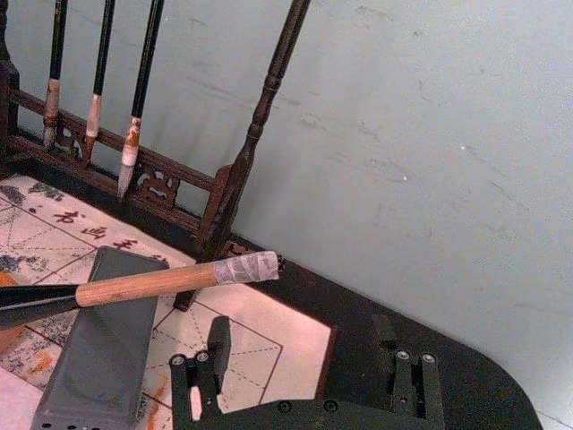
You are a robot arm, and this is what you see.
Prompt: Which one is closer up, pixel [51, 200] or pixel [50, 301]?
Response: pixel [50, 301]

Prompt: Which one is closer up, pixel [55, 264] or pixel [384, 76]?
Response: pixel [55, 264]

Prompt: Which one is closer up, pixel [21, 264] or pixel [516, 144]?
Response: pixel [21, 264]

